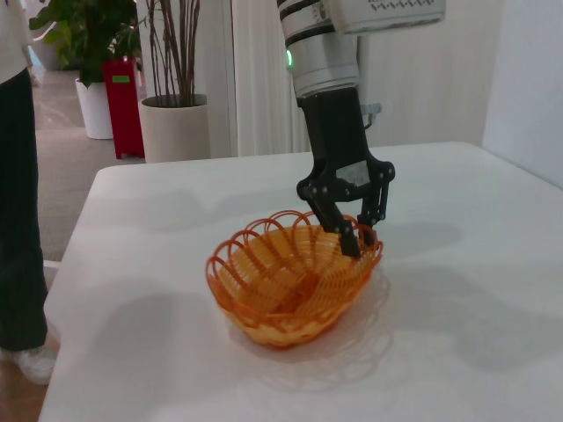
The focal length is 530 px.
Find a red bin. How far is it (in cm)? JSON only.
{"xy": [123, 105], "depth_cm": 306.6}
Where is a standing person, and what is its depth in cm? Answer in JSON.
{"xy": [18, 201], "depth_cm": 124.1}
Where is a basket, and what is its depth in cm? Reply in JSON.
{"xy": [264, 294], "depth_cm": 43.5}
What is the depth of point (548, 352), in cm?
37.2
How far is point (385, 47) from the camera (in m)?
1.32
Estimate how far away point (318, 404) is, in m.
0.33
